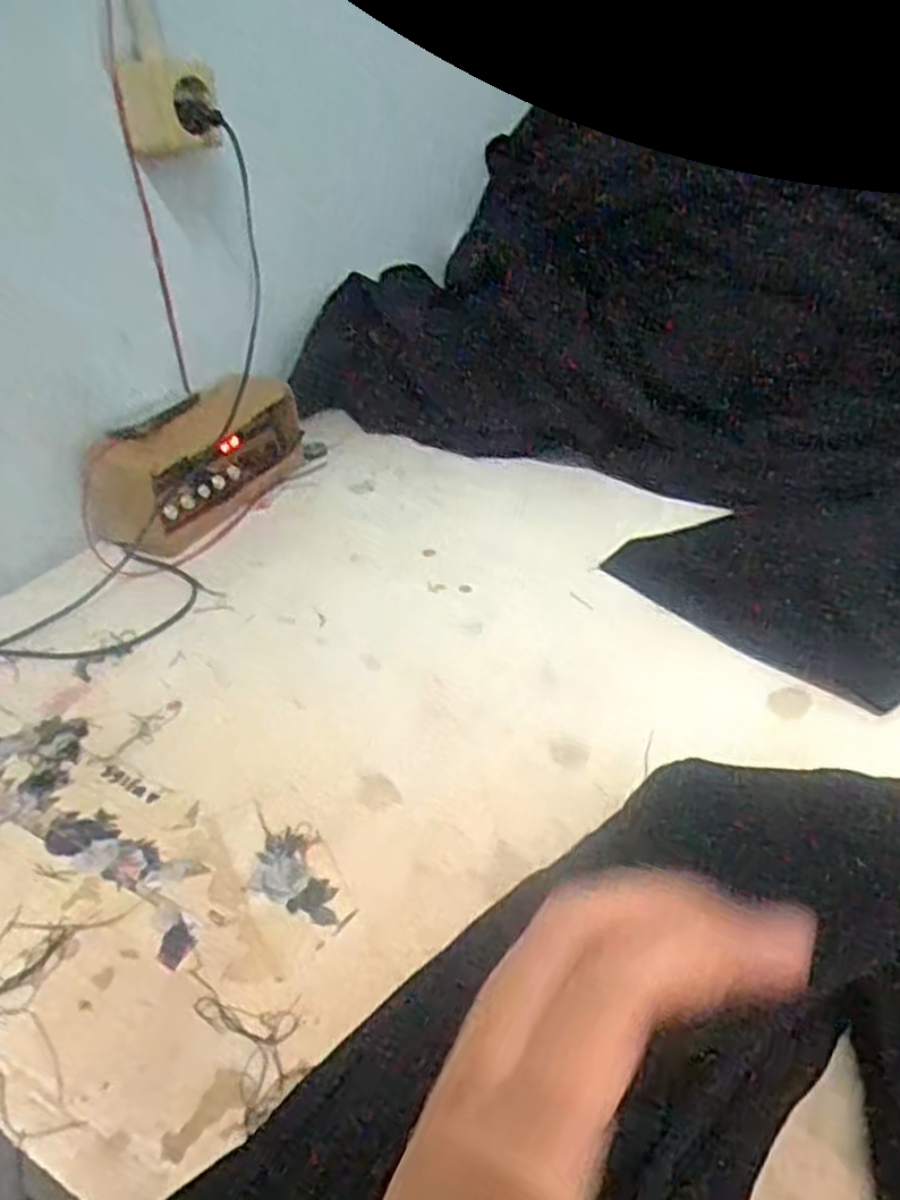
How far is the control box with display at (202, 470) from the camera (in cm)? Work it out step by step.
Edges: (88, 523), (300, 423)
Actual size ≈ 19.6 cm
Size in the image = √((300 - 88)² + (523 - 423)²) = 234 px
Focal length ≈ 850 px
Distance = focal length · actual size / size in the image = 850 · 19.6 / 234 = 71.2 cm
